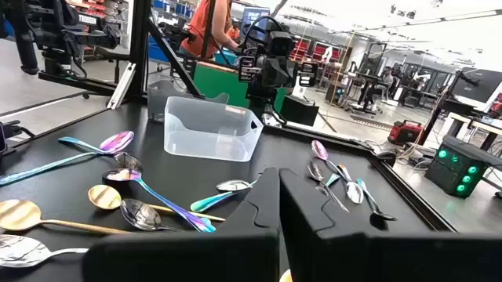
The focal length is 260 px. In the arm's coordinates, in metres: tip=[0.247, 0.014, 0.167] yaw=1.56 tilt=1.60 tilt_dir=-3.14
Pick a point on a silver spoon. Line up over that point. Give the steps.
Silver spoon: at (25, 253)
Spot straight below the gripper: below the picture
Offset right in the picture ≈ -0.175 m
Offset up in the picture ≈ 0.081 m
Picture right, in the arm's axes = (cos(yaw), sin(yaw)) = (cos(1.56), sin(1.56)) = (0.011, 1.000)
Picture up, in the arm's axes = (-sin(yaw), cos(yaw)) = (-1.000, 0.011)
Move = offset right × picture right + offset up × picture up = -0.175 × (0.011, 1.000) + 0.081 × (-1.000, 0.011) = (-0.083, -0.174) m
New position = tip + move = (0.247, 0.014) + (-0.083, -0.174) = (0.164, -0.160) m
Distance to move = √((-0.083)² + (-0.174)²) = 0.193 m
Already lined up (within 0.02 m)? 0.193 ≥ 0.02, so no
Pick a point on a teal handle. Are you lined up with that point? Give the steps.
Teal handle: at (206, 203)
Spot straight below the gripper: below the picture
Offset right in the picture ≈ -0.035 m
Offset up in the picture ≈ 0.218 m
Picture right, in the arm's axes = (cos(yaw), sin(yaw)) = (cos(1.56), sin(1.56)) = (0.011, 1.000)
Picture up, in the arm's axes = (-sin(yaw), cos(yaw)) = (-1.000, 0.011)
Move = offset right × picture right + offset up × picture up = -0.035 × (0.011, 1.000) + 0.218 × (-1.000, 0.011) = (-0.218, -0.033) m
New position = tip + move = (0.247, 0.014) + (-0.218, -0.033) = (0.029, -0.019) m
Distance to move = √((-0.218)² + (-0.033)²) = 0.220 m
Lined up (within 0.02 m)? 0.220 ≥ 0.02, so no
